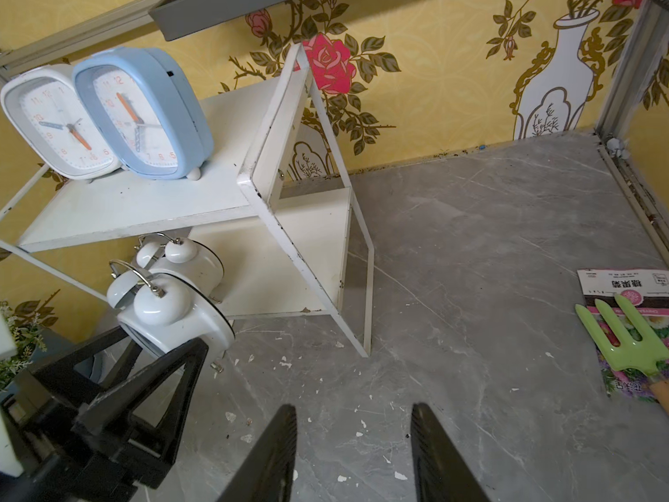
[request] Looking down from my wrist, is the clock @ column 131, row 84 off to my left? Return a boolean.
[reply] true
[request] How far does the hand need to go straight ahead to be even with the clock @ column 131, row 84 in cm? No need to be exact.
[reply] approx. 19 centimetres
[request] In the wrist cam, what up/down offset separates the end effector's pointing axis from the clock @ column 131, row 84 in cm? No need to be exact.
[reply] 9 centimetres up
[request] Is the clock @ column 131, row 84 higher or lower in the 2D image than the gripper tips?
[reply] higher
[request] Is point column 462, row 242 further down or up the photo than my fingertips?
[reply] up
